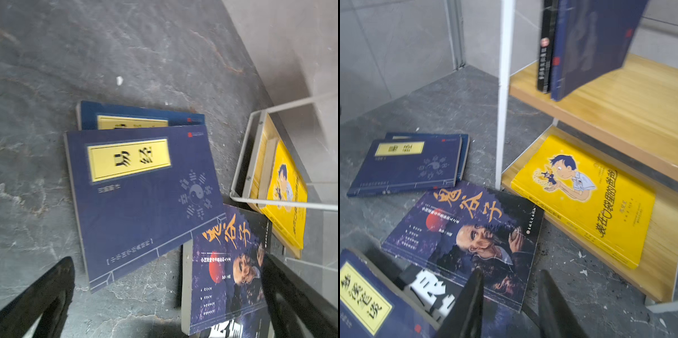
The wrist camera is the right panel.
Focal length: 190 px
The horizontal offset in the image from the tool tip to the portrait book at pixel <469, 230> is 6.8 centimeters left.
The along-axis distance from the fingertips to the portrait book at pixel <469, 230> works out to 15.7 centimeters.
